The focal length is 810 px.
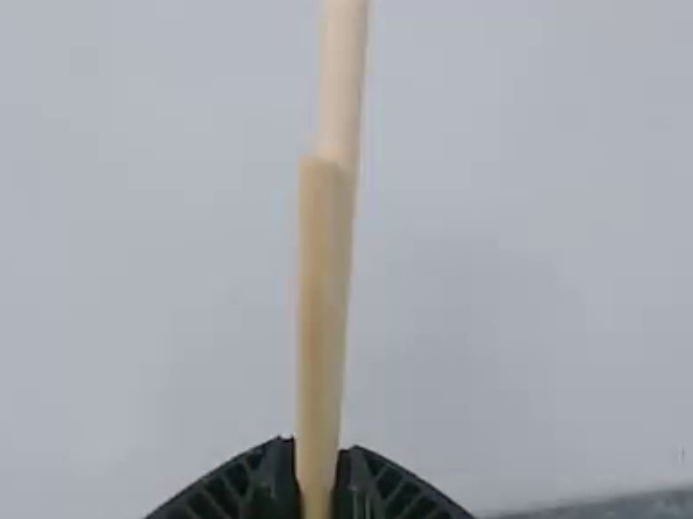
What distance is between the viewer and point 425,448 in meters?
0.450

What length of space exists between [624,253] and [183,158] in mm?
220

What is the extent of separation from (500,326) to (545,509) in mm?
128

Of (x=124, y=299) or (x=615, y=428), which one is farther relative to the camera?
(x=615, y=428)

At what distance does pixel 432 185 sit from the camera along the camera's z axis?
0.369 m

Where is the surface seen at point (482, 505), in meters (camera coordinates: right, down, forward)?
(0.081, 0.146, 0.477)

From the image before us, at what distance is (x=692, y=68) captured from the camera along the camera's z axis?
360mm

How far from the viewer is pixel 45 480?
1.396 ft

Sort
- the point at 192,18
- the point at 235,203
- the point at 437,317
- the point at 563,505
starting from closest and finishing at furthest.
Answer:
the point at 192,18
the point at 235,203
the point at 437,317
the point at 563,505

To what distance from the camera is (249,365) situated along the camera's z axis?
1.333 ft

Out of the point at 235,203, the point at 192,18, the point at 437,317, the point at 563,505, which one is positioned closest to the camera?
the point at 192,18

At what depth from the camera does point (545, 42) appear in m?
0.342

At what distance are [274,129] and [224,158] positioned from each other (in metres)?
0.024

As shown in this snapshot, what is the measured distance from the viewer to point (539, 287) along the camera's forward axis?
1.343ft

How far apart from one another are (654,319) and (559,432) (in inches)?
3.24

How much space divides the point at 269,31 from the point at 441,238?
0.128 m

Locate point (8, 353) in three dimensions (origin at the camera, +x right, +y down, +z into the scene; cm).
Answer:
(-15.6, 4.4, 37.6)

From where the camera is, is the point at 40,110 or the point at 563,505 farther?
the point at 563,505

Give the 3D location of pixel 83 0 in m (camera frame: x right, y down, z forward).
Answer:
(-0.096, -0.094, 0.301)

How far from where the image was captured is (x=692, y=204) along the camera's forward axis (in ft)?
1.307

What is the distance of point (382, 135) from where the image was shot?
1.153ft

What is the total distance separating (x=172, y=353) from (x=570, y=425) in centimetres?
22.4

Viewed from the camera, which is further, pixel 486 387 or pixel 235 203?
pixel 486 387
